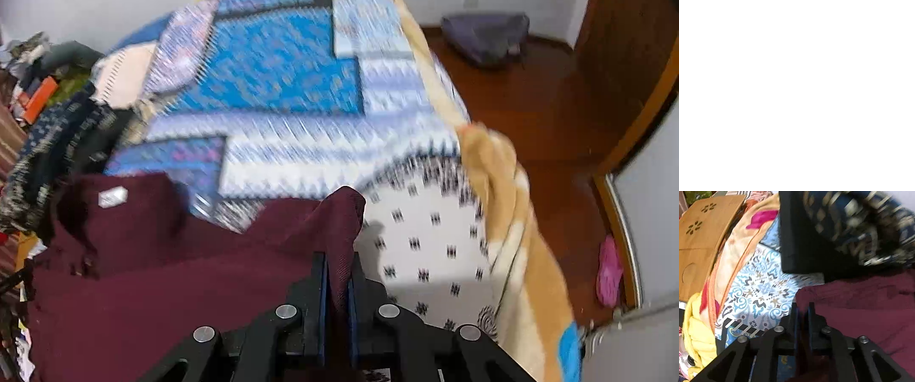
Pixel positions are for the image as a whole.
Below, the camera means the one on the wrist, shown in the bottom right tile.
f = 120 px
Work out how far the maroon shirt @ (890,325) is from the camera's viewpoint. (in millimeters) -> About 128 millimeters.
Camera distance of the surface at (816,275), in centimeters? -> About 17.6 centimeters from the camera.
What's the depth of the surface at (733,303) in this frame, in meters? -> Its depth is about 0.125 meters.
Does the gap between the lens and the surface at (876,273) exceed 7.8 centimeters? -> yes
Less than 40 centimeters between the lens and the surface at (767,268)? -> yes
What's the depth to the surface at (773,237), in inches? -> About 8.3 inches from the camera.
